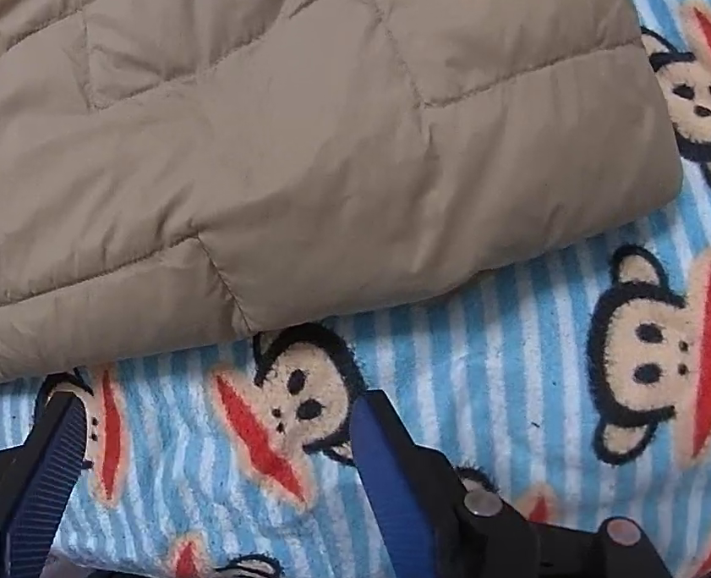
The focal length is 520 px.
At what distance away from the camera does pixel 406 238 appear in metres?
0.167

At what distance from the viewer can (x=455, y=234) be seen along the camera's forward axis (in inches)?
6.50

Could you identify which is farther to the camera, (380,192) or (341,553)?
(341,553)

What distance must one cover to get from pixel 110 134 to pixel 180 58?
4.2cm

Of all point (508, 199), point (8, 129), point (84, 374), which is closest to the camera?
point (508, 199)

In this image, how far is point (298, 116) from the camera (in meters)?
0.172

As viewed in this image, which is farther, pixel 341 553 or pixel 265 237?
pixel 341 553

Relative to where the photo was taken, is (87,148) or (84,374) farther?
(84,374)

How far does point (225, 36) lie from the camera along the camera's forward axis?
17.9cm

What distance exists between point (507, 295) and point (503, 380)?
0.034 meters

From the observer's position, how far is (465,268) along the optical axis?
0.167 metres

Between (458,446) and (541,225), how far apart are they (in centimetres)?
9.7

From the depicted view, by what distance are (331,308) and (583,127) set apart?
0.108 m

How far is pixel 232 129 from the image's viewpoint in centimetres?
17.5

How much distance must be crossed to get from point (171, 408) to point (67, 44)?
0.187 m

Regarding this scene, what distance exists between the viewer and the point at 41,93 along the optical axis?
7.72 inches

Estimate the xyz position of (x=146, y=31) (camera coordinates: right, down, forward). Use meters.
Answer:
(-0.083, -0.110, 0.186)

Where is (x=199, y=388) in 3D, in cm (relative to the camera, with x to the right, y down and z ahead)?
(-7.3, 4.8, 23.5)

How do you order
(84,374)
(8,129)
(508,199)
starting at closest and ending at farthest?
(508,199) < (8,129) < (84,374)

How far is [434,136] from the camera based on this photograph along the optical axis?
0.164 m

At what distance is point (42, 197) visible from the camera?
190mm

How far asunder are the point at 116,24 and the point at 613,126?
20.7cm

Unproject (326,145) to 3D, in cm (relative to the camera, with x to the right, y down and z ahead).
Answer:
(-0.9, -4.8, 16.9)
